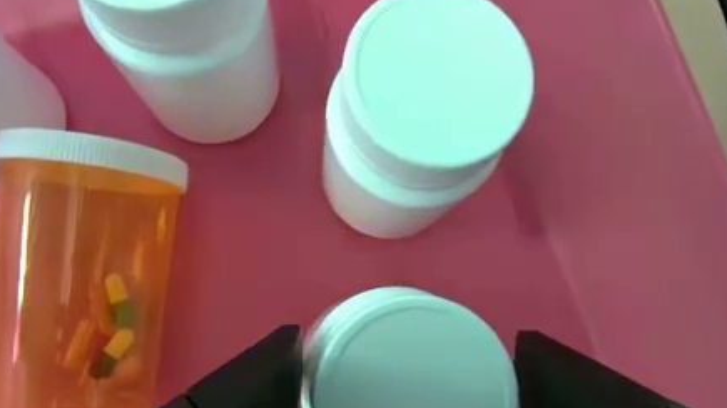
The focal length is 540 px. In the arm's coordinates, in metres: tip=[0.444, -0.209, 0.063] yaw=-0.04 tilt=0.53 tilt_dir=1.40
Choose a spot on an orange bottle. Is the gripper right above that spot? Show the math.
Orange bottle: at (81, 293)
Spot straight below the gripper: (417, 358)
Offset right in the picture ≈ -0.076 m
Offset up in the picture ≈ 0.015 m
Picture right, in the arm's axes = (cos(yaw), sin(yaw)) = (cos(-0.04), sin(-0.04)) = (0.999, -0.040)
Picture up, in the arm's axes = (-sin(yaw), cos(yaw)) = (0.040, 0.999)
Move = offset right × picture right + offset up × picture up = -0.076 × (0.999, -0.040) + 0.015 × (0.040, 0.999) = (-0.075, 0.018) m
Target = tip + move = (0.444, -0.209) + (-0.075, 0.018) = (0.369, -0.191) m
Distance to move = √((-0.075)² + 0.018²) = 0.077 m
Lined up (within 0.02 m)? 0.077 ≥ 0.02, so no
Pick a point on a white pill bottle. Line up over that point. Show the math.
White pill bottle: at (411, 397)
Spot straight below the gripper: (417, 358)
Offset right in the picture ≈ -0.004 m
Offset up in the picture ≈ -0.006 m
Picture right, in the arm's axes = (cos(yaw), sin(yaw)) = (cos(-0.04), sin(-0.04)) = (0.999, -0.040)
Picture up, in the arm's axes = (-sin(yaw), cos(yaw)) = (0.040, 0.999)
Move = offset right × picture right + offset up × picture up = -0.004 × (0.999, -0.040) + (-0.006) × (0.040, 0.999) = (-0.004, -0.006) m
Target = tip + move = (0.444, -0.209) + (-0.004, -0.006) = (0.440, -0.215) m
Distance to move = √((-0.004)² + (-0.006)²) = 0.007 m
Lined up to begin with (within 0.02 m)? 0.007 < 0.02, so yes
